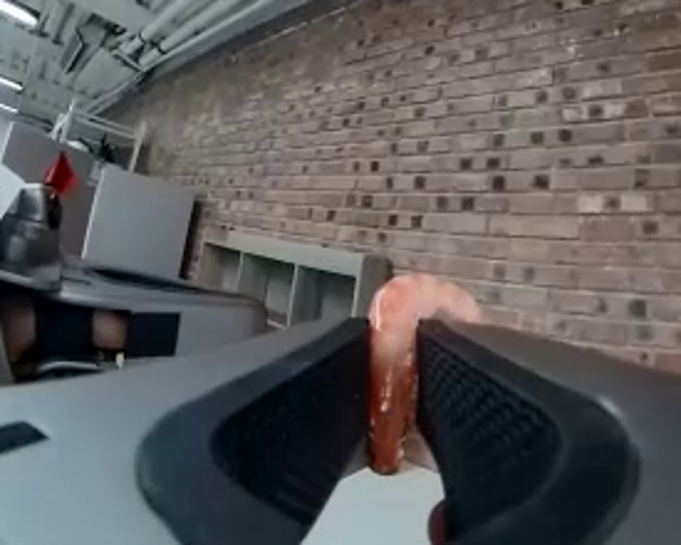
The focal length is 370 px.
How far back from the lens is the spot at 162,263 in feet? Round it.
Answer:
6 feet
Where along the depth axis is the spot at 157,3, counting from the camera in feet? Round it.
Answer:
7 feet
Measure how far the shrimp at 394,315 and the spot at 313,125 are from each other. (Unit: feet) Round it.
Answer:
5 feet
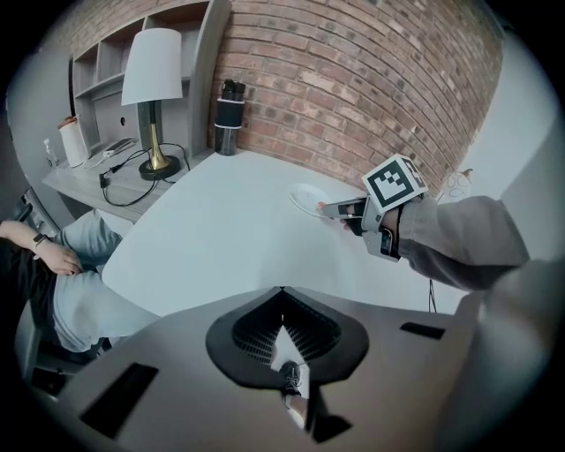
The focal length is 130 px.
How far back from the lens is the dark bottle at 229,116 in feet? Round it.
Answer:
1 foot
